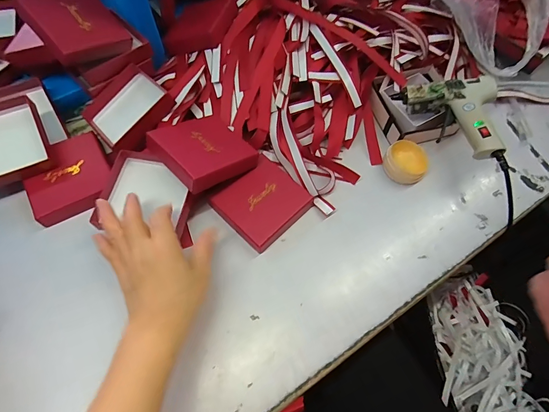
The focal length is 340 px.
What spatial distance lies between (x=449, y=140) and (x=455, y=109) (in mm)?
53

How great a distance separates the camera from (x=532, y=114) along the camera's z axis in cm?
48.1

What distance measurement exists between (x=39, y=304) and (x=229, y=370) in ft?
0.725

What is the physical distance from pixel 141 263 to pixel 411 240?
296 millimetres

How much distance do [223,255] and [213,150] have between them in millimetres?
118

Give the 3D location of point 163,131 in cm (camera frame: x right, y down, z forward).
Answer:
(-12.6, -8.5, 39.8)

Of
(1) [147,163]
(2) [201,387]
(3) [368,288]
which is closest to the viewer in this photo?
(2) [201,387]

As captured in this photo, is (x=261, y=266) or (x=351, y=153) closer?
(x=261, y=266)

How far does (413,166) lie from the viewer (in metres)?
0.428

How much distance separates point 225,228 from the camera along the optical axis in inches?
15.85

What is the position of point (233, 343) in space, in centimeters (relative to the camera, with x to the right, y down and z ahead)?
(-4.1, 13.9, 34.6)

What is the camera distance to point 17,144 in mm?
394

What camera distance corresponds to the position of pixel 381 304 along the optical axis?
0.362m

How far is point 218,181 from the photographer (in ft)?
1.202

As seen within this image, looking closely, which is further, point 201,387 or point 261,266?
point 261,266

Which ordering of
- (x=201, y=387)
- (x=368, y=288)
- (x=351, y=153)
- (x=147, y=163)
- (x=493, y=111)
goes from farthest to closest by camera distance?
(x=493, y=111) → (x=351, y=153) → (x=147, y=163) → (x=368, y=288) → (x=201, y=387)

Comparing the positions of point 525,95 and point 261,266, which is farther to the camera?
point 525,95

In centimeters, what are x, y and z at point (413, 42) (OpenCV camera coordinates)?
(20.5, -23.9, 48.8)

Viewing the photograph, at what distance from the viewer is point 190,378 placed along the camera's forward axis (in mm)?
332

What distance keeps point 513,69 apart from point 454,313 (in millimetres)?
547

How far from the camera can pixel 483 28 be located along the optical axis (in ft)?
1.409

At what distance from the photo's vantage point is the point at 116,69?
44.4cm

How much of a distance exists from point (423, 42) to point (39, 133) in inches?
20.10
